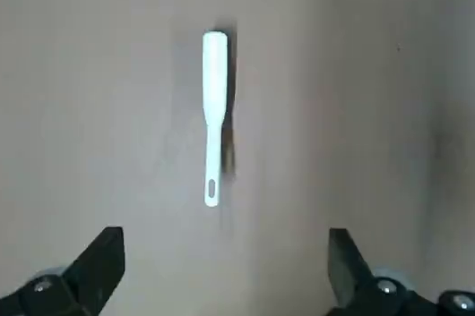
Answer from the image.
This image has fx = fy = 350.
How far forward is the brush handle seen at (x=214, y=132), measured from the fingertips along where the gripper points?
Roughly 16.2 inches.
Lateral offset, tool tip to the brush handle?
Should be 2.0 inches left.
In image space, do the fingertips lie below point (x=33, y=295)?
No.
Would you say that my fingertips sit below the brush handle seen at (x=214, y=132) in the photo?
Yes.
